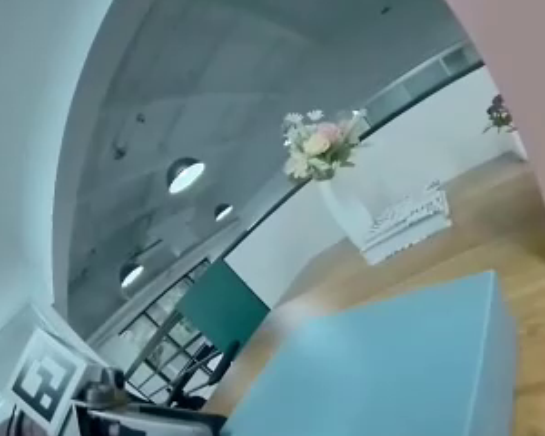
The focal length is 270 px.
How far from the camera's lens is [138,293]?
19.293 feet

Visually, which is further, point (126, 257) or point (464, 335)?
point (126, 257)

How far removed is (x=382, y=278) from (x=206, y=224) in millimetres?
6694

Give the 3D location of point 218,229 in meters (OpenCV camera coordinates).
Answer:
(-1.314, 0.266, 7.200)

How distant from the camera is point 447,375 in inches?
3.15

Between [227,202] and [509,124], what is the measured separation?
6873 mm

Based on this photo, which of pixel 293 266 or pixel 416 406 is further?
pixel 293 266

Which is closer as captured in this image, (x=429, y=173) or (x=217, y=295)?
(x=429, y=173)

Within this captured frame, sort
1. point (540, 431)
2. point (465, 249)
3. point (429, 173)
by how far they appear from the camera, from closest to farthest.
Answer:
1. point (540, 431)
2. point (465, 249)
3. point (429, 173)

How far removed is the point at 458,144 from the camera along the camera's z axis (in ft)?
2.054

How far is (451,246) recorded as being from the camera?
32.9 cm

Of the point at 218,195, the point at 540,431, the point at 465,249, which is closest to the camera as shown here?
the point at 540,431

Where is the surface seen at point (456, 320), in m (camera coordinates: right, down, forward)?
(0.082, 0.043, 0.099)

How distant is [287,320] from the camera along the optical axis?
0.556m

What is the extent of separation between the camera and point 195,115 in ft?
15.340

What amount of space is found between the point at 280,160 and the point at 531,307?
647.2 cm

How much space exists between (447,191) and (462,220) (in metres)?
0.234

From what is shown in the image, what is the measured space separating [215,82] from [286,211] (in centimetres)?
403.9

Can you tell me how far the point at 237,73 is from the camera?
450.0 centimetres

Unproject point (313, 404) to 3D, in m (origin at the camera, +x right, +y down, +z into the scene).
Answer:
(0.016, 0.100, 0.127)

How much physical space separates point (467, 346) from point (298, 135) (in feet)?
1.772

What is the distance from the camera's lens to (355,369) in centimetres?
11.8

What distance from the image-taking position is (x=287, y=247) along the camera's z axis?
40.12 inches
